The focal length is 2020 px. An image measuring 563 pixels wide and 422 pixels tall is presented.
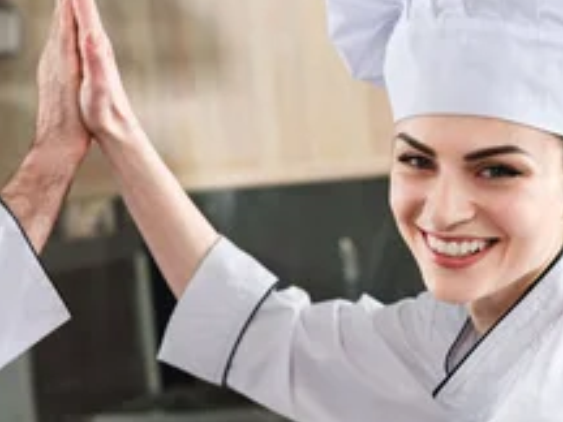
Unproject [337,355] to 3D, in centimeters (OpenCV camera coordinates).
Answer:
(6, 15, 205)

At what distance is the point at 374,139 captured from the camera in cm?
464

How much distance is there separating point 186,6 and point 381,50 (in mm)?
3045

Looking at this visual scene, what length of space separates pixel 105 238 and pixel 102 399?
449 mm

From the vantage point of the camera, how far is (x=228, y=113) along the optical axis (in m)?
4.78

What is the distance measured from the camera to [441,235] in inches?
64.5

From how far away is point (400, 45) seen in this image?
1.70m

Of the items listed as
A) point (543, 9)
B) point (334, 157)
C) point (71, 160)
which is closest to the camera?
point (543, 9)

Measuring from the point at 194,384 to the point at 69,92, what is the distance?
3114 mm

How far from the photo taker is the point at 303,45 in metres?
4.69

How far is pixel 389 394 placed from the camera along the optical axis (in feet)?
6.69

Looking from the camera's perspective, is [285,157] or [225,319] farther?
[285,157]

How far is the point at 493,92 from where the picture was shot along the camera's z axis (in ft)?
5.32

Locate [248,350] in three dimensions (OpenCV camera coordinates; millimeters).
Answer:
(-33, 143, 2075)

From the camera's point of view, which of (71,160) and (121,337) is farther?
(121,337)

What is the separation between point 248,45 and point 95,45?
2744 mm

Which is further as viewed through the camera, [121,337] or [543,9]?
[121,337]

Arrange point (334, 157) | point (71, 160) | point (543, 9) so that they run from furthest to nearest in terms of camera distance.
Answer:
point (334, 157)
point (71, 160)
point (543, 9)

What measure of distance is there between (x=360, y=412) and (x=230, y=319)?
16 centimetres

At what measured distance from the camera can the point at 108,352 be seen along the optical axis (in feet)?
16.2

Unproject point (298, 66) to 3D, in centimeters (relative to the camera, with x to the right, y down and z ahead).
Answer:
(4, -33, 470)

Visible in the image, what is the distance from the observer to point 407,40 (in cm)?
169

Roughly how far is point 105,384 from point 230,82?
792 millimetres
